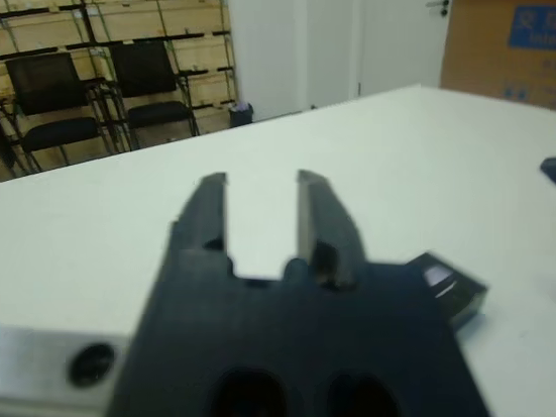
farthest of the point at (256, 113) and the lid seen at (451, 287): The point at (256, 113).
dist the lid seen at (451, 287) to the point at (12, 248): 18.9 inches.
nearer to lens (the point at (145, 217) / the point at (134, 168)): The point at (145, 217).
